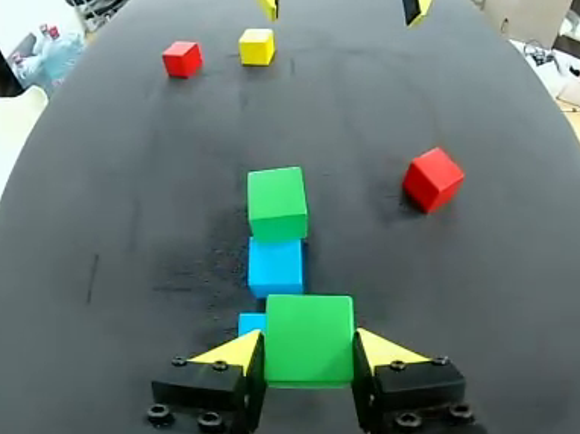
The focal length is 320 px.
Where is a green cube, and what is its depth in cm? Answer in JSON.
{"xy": [310, 342], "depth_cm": 10.0}
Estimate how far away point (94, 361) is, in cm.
17.1
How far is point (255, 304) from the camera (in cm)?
19.7
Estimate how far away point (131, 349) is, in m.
0.178
